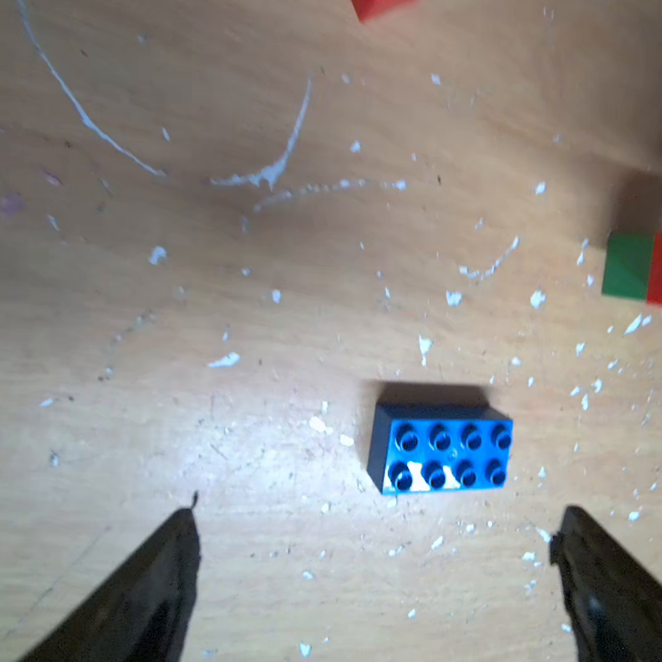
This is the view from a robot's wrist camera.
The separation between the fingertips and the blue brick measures 0.097 metres.
